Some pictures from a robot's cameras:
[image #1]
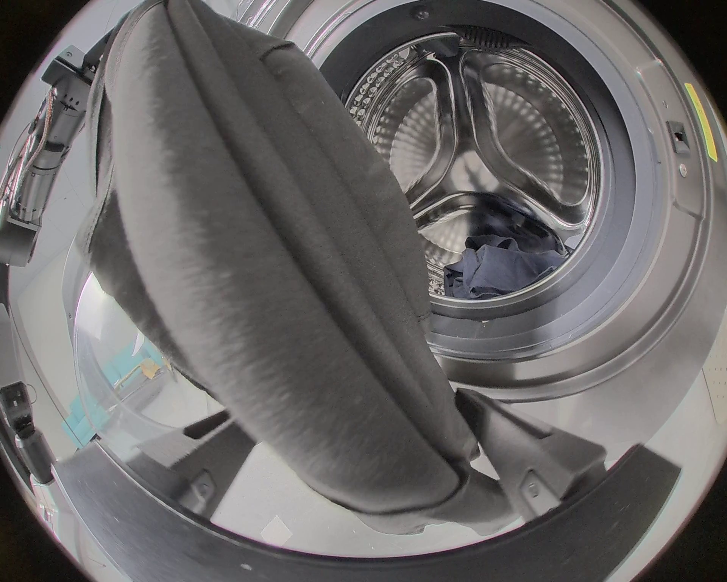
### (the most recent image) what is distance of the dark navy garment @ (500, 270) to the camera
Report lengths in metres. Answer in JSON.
{"value_m": 0.245}

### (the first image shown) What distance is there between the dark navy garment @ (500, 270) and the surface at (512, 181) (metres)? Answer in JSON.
{"value_m": 0.187}

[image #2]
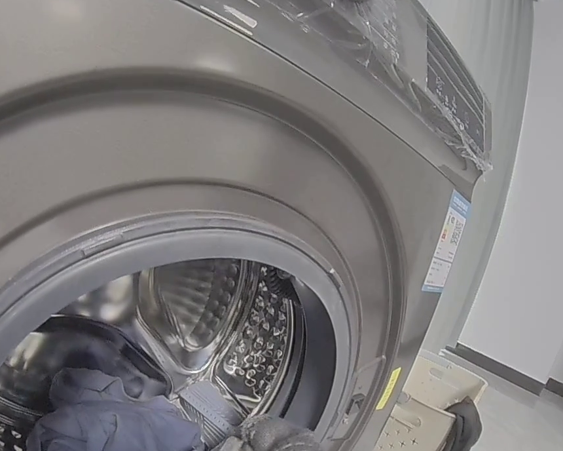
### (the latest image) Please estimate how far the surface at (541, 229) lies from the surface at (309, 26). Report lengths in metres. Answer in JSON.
{"value_m": 2.489}

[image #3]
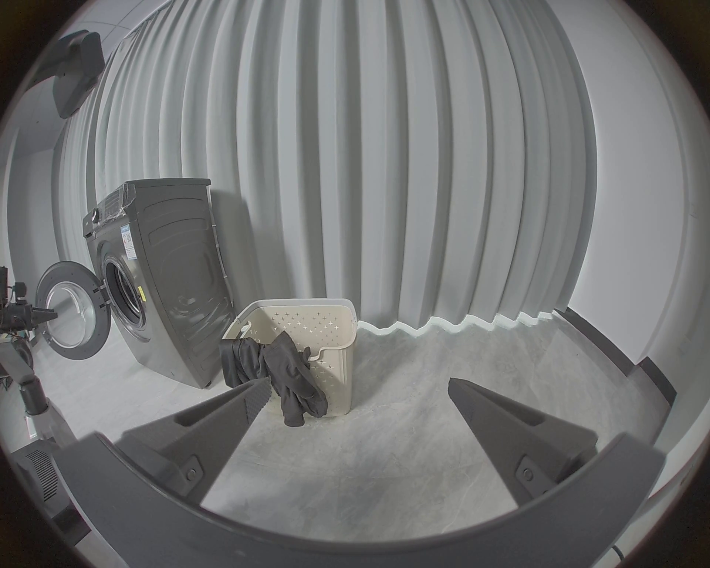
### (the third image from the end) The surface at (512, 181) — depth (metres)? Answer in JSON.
{"value_m": 0.276}

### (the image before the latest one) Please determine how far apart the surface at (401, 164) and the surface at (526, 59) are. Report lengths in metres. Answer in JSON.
{"value_m": 2.698}

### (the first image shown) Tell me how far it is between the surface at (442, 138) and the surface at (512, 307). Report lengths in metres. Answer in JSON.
{"value_m": 0.324}

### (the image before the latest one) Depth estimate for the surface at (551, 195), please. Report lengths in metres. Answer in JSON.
{"value_m": 1.948}

